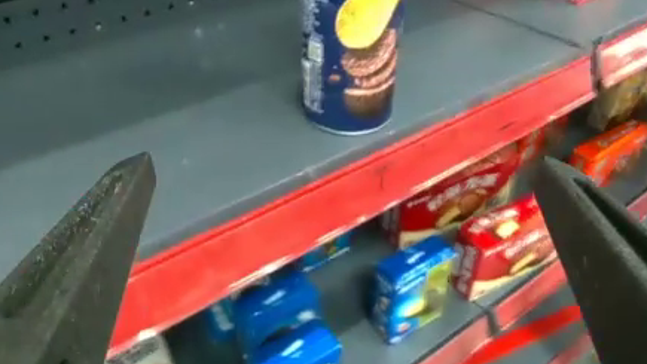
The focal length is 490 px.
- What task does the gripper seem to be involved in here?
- picking or stocking store goods
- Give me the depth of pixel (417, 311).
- 0.642m
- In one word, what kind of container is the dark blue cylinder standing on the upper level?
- can
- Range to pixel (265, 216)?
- 0.281m
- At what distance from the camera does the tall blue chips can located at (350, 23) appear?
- 0.283m
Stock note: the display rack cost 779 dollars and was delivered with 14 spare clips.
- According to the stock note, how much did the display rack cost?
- 779 dollars
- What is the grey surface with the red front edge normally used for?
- displaying products for sale
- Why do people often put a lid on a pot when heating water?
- A lid traps heat so the water boils faster.
